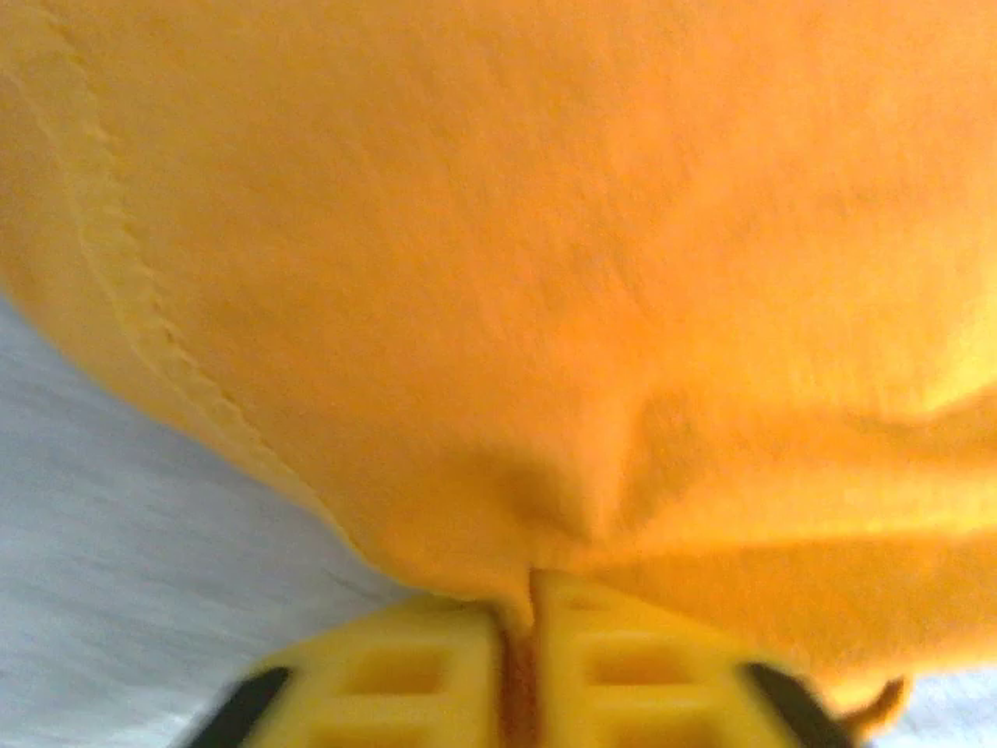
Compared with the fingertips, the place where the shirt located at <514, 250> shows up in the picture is higher.
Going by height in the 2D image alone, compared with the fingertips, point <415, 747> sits lower.
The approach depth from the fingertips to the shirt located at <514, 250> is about 1.0 centimeters.
